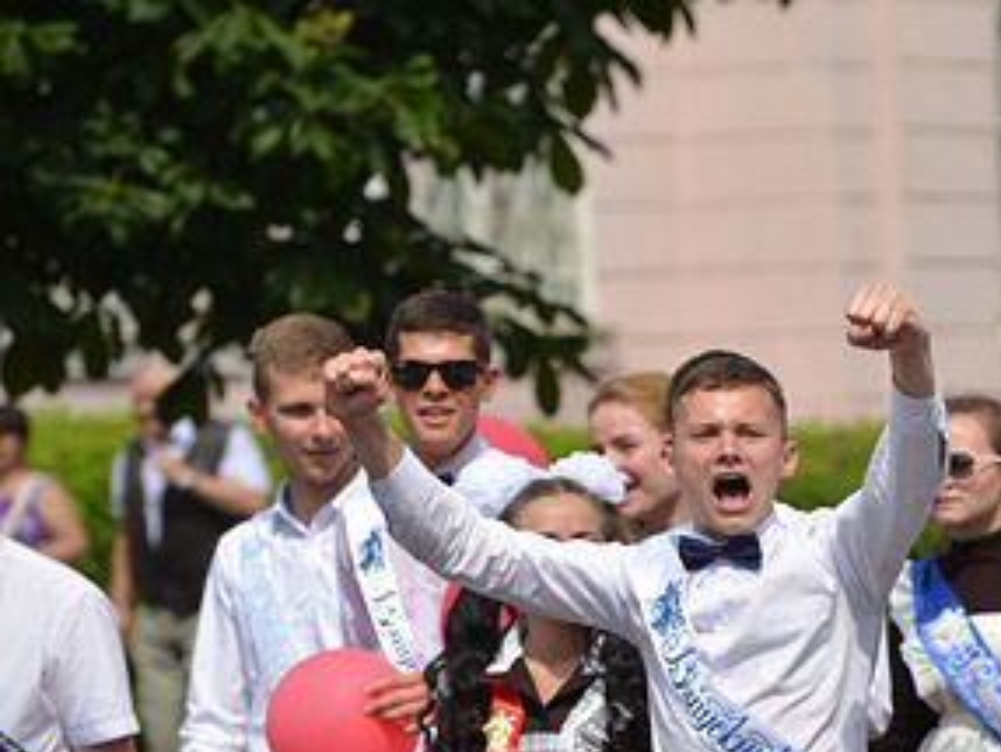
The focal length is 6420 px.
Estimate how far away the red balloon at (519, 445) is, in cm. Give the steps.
Edge pixels: (477, 428), (551, 462)
True size ≈ 17.7 cm
Apparent size = √((551 − 477)² + (462 − 428)²) = 81 px
Depth = focal length × true size / apparent size = 6420 × 17.7 / 81 = 1402.9 cm
